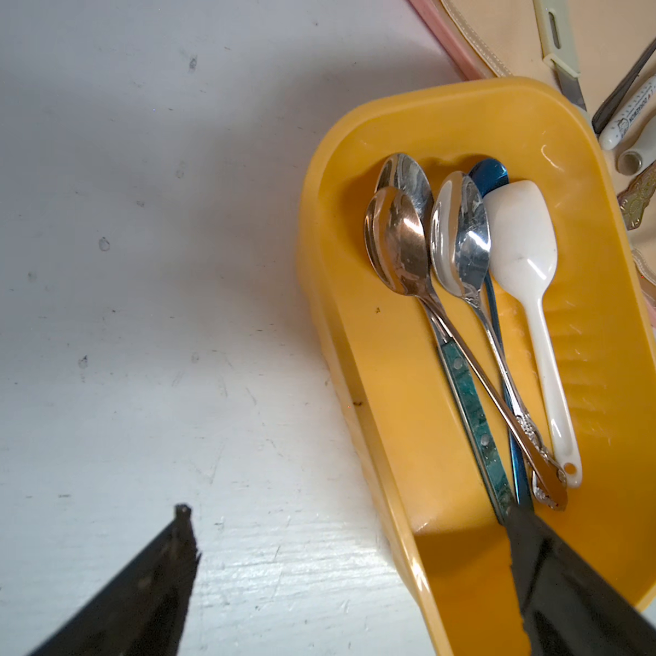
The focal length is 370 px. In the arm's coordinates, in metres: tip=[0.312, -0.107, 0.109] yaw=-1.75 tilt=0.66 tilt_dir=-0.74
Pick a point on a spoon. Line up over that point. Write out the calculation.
Spoon: pixel (396, 240)
Where the gripper would land: (276, 442)
Offset right in the picture ≈ 0.052 m
Offset up in the picture ≈ 0.094 m
Picture right, in the arm's axes = (cos(yaw), sin(yaw)) = (cos(-1.75), sin(-1.75)) = (-0.178, -0.984)
Picture up, in the arm's axes = (-sin(yaw), cos(yaw)) = (0.984, -0.178)
Move = offset right * picture right + offset up * picture up = 0.052 * (-0.178, -0.984) + 0.094 * (0.984, -0.178) = (0.083, -0.068) m
Target = tip + move = (0.312, -0.107) + (0.083, -0.068) = (0.395, -0.175) m
Length of the move = sqrt(0.083^2 + (-0.068)^2) = 0.107 m
Lined up to begin with (within 0.02 m)? 0.107 >= 0.02, so no
